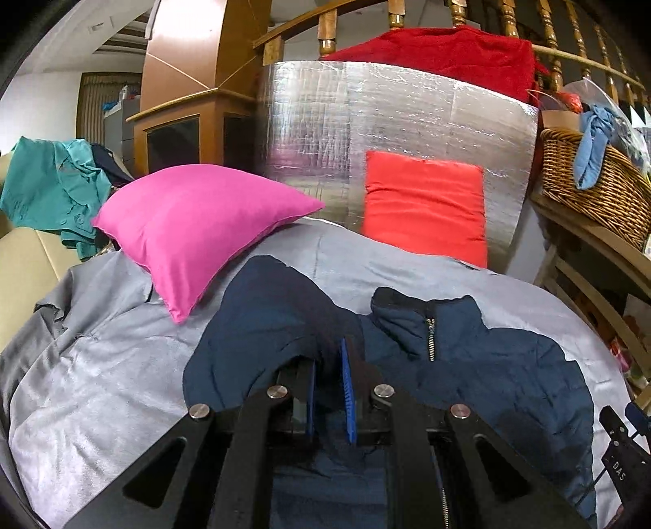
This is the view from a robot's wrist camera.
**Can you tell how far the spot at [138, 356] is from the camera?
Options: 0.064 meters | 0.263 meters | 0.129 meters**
0.263 meters

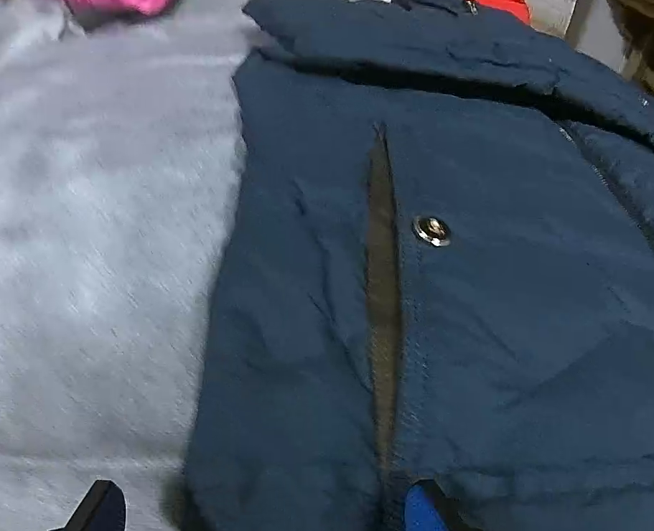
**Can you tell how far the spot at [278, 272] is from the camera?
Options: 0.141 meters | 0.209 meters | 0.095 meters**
0.141 meters

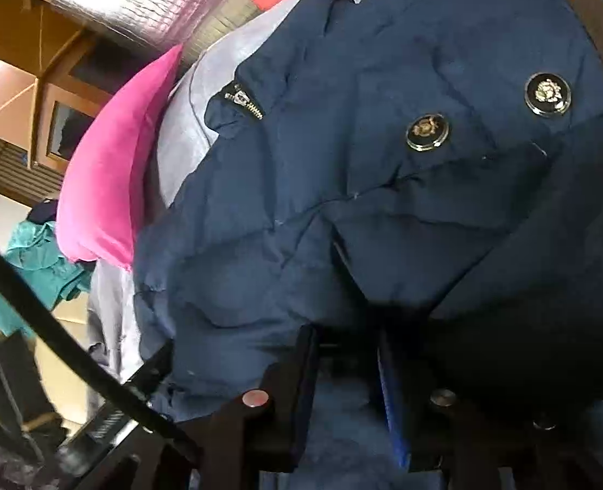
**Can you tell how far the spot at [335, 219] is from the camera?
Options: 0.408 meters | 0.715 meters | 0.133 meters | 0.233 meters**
0.133 meters

